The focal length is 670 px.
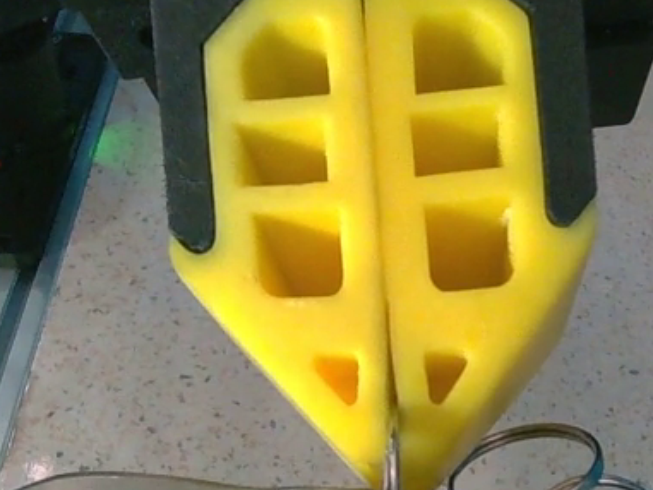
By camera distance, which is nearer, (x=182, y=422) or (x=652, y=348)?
(x=182, y=422)

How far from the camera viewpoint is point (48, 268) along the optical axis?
353mm

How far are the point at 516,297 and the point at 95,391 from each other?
27.1cm

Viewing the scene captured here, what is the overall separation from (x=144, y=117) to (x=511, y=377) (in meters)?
0.40

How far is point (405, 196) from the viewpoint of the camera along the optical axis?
78 mm

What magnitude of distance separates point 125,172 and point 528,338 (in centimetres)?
36.2

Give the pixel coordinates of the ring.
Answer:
(391, 485)

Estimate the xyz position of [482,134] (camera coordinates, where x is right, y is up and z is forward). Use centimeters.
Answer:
(1.9, 1.3, 8.1)

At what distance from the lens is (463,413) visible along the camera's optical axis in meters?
0.07

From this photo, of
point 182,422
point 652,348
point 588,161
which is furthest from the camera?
point 652,348

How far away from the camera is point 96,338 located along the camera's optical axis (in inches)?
12.84

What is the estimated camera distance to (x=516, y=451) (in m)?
0.30

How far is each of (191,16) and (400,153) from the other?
3.2 centimetres

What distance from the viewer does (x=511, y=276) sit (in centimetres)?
7.6

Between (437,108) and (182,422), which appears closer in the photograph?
(437,108)

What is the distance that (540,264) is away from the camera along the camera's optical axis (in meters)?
0.07

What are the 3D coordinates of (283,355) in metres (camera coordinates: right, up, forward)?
(-0.005, -0.013, 0.077)

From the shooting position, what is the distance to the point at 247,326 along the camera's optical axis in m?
0.08
